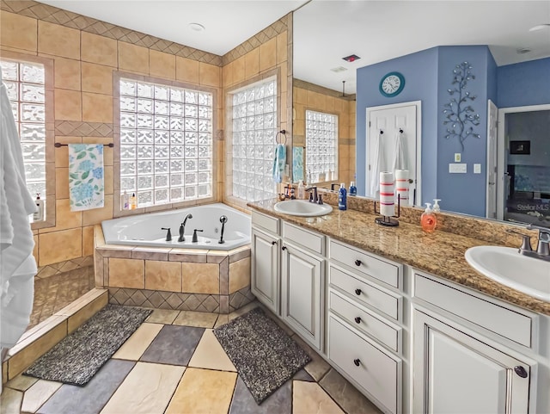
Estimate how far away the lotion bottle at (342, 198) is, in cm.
206.1
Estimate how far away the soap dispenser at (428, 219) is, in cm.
148.3
